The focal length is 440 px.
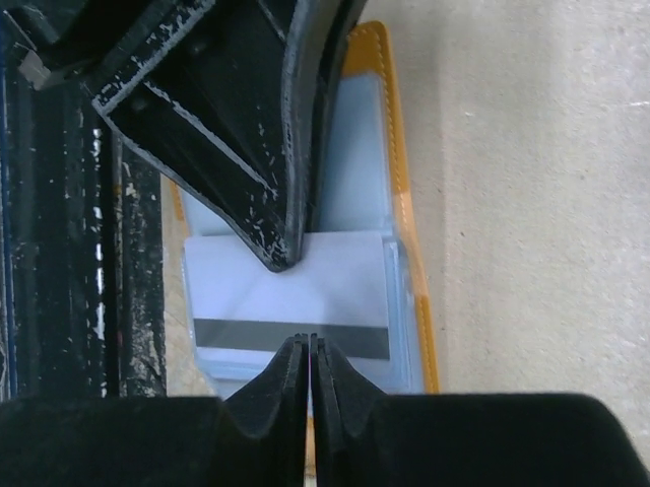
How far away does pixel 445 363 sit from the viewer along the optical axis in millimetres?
185

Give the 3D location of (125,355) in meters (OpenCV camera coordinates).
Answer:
(-0.105, 0.059, 0.228)

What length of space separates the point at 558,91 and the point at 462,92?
0.115 ft

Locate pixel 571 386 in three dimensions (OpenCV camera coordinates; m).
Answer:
(0.097, 0.056, 0.173)

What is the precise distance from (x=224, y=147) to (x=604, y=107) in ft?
0.46

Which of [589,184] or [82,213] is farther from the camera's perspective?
[82,213]

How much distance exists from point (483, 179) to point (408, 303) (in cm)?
6.0

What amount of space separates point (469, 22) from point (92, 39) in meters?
0.14

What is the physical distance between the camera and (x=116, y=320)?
0.23 metres

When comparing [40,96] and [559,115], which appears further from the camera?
[40,96]

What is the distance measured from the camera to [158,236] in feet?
0.72

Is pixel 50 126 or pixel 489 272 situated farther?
pixel 50 126

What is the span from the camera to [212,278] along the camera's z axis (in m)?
0.18

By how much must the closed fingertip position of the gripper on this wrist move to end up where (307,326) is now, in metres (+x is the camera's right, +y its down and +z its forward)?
(-0.002, 0.003, 0.021)

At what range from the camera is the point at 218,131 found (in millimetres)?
130

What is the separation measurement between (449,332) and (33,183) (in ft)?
0.73

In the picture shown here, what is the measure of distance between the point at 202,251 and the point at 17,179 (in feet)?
0.44

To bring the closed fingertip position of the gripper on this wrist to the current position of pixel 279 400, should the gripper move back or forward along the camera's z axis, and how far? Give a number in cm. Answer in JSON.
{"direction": "back", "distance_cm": 6.3}

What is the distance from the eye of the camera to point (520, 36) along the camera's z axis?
172mm

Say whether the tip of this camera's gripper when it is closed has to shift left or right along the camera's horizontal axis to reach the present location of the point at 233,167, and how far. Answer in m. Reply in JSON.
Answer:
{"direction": "left", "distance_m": 0.025}

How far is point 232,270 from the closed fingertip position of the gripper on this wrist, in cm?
4.6

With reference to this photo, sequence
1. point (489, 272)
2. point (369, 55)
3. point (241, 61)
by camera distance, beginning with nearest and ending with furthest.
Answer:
point (241, 61) < point (369, 55) < point (489, 272)

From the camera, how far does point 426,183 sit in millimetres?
184

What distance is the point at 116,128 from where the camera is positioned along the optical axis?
0.424 ft

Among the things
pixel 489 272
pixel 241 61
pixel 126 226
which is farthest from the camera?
pixel 126 226

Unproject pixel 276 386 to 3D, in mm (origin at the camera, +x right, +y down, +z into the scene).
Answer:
(-10, 31, 94)

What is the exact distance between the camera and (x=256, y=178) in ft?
0.46
